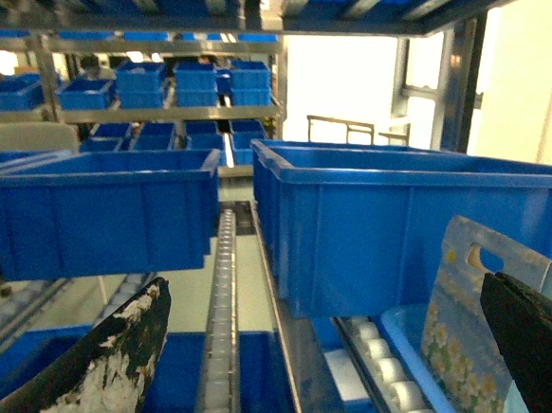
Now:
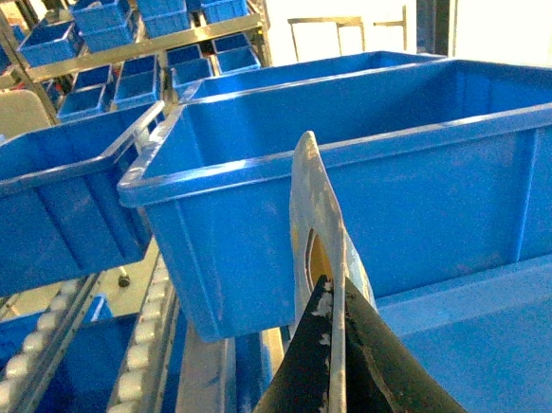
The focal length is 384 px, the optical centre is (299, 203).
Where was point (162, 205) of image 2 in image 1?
[308, 187]
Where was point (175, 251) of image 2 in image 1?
[304, 228]
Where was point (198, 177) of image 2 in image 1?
[344, 170]
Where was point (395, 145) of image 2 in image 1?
[470, 180]
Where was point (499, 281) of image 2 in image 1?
hidden
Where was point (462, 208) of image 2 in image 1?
hidden
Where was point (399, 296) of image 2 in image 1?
hidden
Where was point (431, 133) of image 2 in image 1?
[492, 176]
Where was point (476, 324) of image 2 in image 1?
hidden
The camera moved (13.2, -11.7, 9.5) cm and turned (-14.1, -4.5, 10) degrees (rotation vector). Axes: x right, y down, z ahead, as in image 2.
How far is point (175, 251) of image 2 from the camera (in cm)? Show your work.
In image 1: (304, 228)
Lens distortion: small
Corrected for the turn = (304, 228) rotated by (14.1, 4.5, -10) degrees = (331, 129)
Shift in x = 331 − 175 = 156 px
Pixels from centre = 331 − 299 = 32 px
Depth = (focal length × move right − pixels from centre × move ahead) / shift = (384 × 13.2 − 32 × 9.5) / 156 = (5068.8 − 304) / 156 = 4764.8 / 156 = 30.5 cm
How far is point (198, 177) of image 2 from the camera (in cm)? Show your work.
In image 1: (344, 170)
Lens distortion: small
Corrected for the turn = (344, 170) rotated by (14.1, 4.5, -10) degrees = (363, 59)
Shift in x = 363 − 198 = 165 px
Pixels from centre = 363 − 299 = 64 px
Depth = (focal length × move right − pixels from centre × move ahead) / shift = (384 × 13.2 − 64 × 9.5) / 165 = (5068.8 − 608) / 165 = 4460.8 / 165 = 27.0 cm
